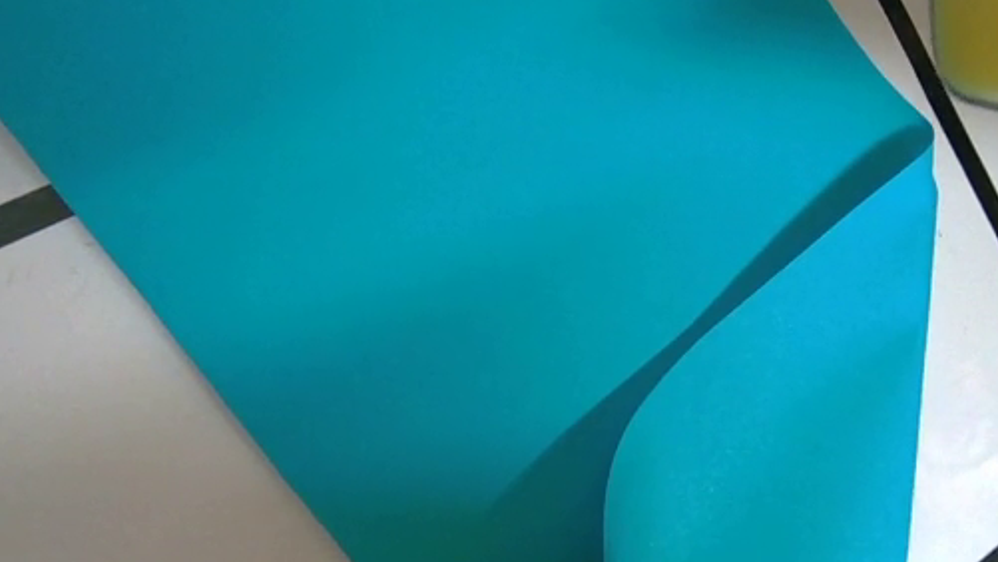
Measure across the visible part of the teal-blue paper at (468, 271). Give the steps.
True size: about 10.1 cm
Edge pixels: (124, 271), (929, 271)
Size in the image = 929 - 124 = 805 px
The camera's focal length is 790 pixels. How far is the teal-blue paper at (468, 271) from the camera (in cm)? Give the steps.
Depth = focal length * true size / size in the image = 790 * 10.1 / 805 = 9.9 cm
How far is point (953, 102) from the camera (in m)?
0.118
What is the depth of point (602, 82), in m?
0.101
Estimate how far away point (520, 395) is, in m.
0.094
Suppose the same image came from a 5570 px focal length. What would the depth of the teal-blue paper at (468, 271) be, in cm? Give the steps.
Depth = focal length * true size / size in the image = 5570 * 10.1 / 805 = 69.9 cm
